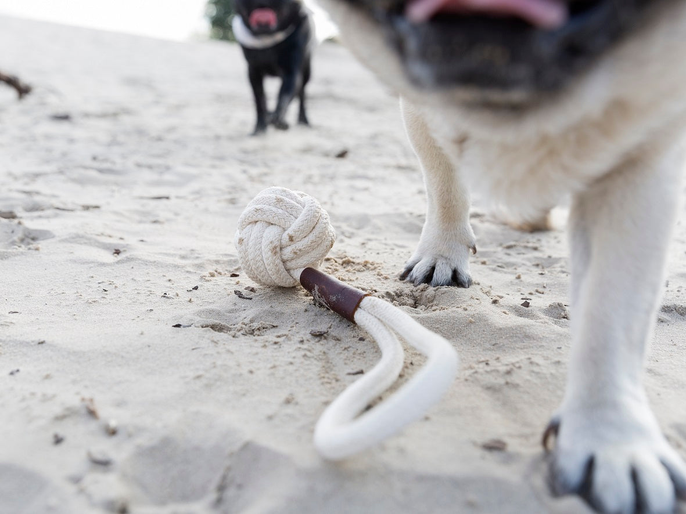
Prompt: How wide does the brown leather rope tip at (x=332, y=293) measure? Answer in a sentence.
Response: A gripper closing on the brown leather rope tip at (x=332, y=293) needs an opening of about 2.2 cm.

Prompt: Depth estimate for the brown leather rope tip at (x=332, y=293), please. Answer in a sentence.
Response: The brown leather rope tip at (x=332, y=293) appears at a camera distance of 74.5 cm.

